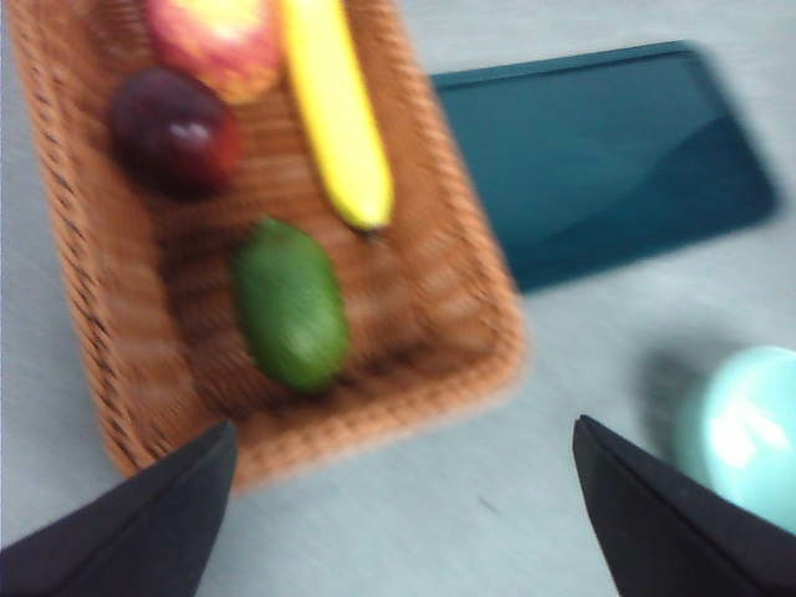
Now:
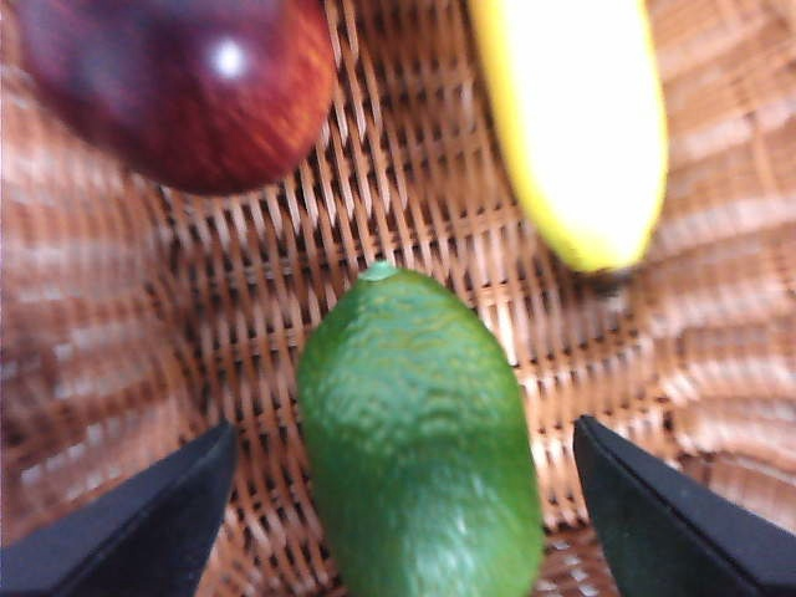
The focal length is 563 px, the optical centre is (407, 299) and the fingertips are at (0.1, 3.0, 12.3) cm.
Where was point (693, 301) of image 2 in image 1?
[413, 246]
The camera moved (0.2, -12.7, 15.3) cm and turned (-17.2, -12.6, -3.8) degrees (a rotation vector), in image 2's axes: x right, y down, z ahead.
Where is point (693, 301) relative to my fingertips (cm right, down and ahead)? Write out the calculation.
Same point in image 1: (413, 246)
Lens distortion: small
Corrected for the turn = (413, 246) rotated by (17.2, 12.6, 3.8) degrees = (556, 65)
Shift in y = 65 − 301 = -236 px
Pixels from centre = 65 − 299 = -234 px
Depth = (focal length × move down − pixels from centre × move ahead) / shift = (563 × (-12.7) − (-234) × 15.3) / (-236) = (-7150.1 − (-3580.2)) / (-236) = -3569.9 / (-236) = 15.1 cm
Right of the camera = (x − centre x) × depth / focal length = (693 − 407) × 15.1 / 563 = 7.7 cm
Down from the camera = (y − centre y) × depth / focal length = (301 − 299) × 15.1 / 563 = 0.1 cm
From the fingertips = (right, down, depth) − fingertips = (7.7, 0.1, 15.1) − (0.1, 3.0, 12.3) = (7.6, -2.9, 2.8) cm
Would the fingertips close on that exact spot? no
